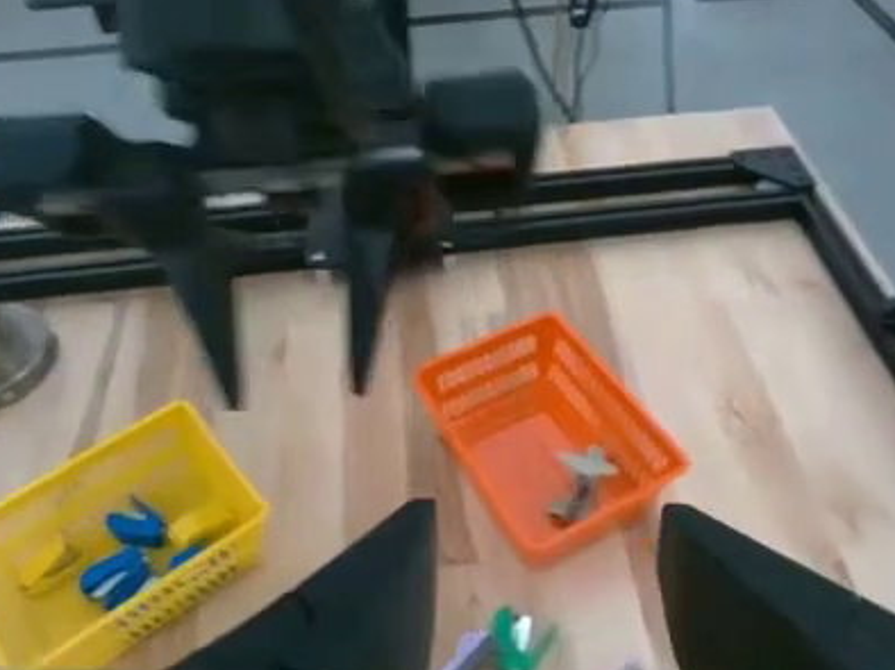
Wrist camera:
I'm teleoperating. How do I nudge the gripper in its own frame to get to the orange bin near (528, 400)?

right by 2.3 cm; down by 12.9 cm; forward by 40.4 cm

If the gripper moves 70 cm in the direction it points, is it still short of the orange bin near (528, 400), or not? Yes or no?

no

